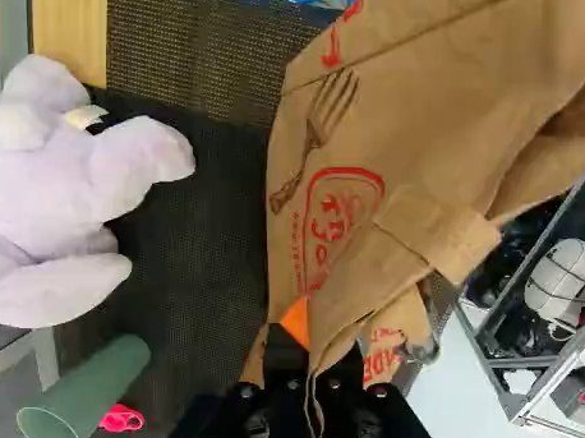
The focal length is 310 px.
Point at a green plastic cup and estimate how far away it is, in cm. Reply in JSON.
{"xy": [68, 411], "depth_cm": 37.5}
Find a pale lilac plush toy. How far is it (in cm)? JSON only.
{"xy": [14, 248], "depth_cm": 30.5}
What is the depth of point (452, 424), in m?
1.32
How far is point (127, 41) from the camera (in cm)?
34.2
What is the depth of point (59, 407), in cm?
37.2
